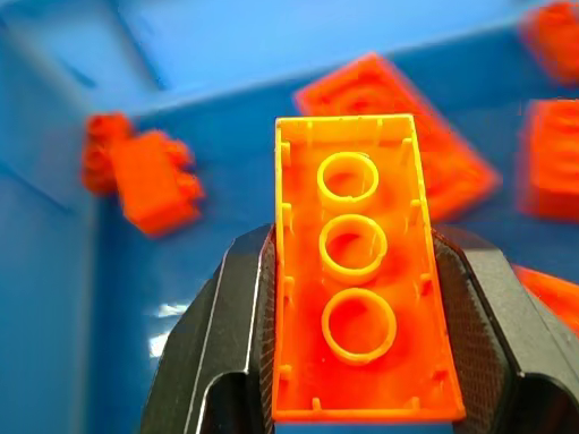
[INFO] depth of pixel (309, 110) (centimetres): 15.9
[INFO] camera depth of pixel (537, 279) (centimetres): 11.7
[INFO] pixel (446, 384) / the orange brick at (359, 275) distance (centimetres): 2.4
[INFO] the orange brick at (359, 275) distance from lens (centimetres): 8.8
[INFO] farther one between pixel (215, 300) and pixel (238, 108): pixel (238, 108)
